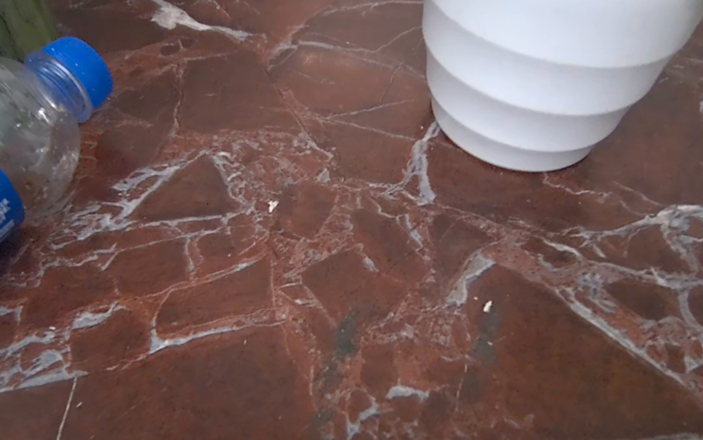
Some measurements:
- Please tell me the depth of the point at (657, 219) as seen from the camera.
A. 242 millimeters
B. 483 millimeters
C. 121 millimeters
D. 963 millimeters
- A.
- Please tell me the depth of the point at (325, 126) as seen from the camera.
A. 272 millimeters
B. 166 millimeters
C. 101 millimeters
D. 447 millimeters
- A.
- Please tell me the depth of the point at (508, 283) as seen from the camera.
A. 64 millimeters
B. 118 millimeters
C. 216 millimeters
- C.
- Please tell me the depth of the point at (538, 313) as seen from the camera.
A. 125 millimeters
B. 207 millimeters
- B.
